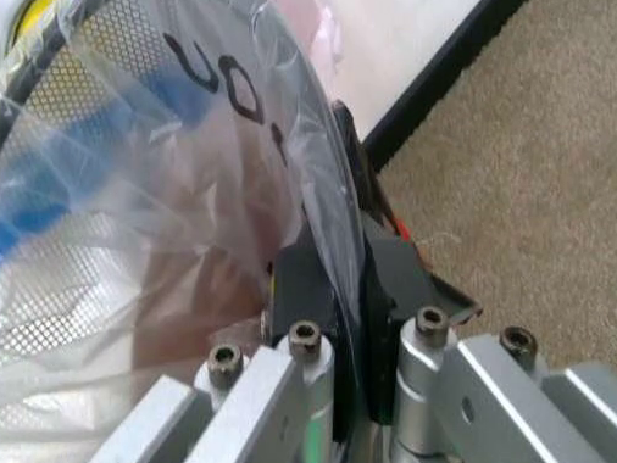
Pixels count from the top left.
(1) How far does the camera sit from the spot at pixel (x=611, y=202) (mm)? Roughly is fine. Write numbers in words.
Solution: three hundred eighty-three millimetres
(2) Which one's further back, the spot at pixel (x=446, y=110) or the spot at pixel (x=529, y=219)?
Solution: the spot at pixel (x=446, y=110)
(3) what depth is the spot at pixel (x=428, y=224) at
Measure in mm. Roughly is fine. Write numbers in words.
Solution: four hundred seventy-nine millimetres
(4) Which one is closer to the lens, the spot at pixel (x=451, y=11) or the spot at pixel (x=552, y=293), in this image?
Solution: the spot at pixel (x=552, y=293)
